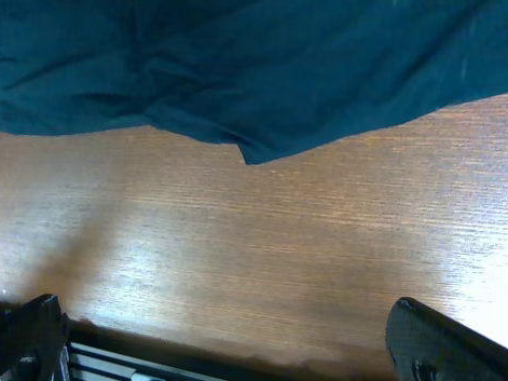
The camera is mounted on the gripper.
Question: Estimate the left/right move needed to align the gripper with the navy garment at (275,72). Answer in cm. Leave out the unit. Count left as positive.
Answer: -3.2

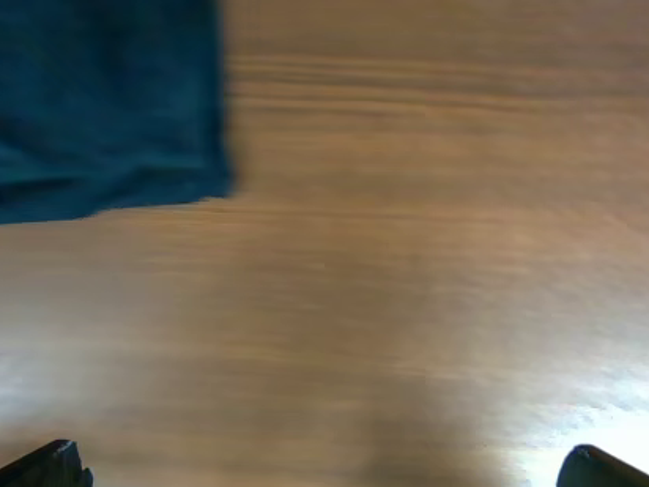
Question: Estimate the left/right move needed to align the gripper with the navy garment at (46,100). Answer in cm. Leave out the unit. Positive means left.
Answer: 18.9

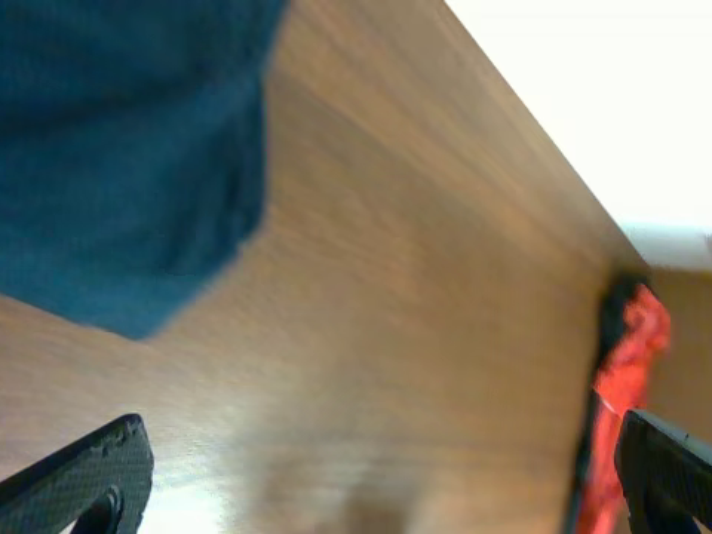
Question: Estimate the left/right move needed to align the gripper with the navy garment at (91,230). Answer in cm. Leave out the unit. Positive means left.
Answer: 13.7

